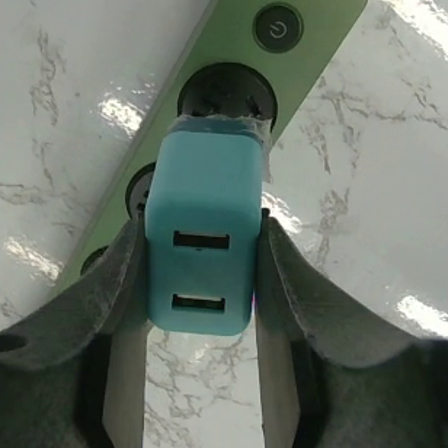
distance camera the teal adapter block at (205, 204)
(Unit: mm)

126 millimetres

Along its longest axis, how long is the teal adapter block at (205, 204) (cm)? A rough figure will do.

6 centimetres

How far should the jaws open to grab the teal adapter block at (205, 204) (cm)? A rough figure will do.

3 centimetres

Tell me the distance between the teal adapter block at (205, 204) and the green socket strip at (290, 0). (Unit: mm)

97 millimetres

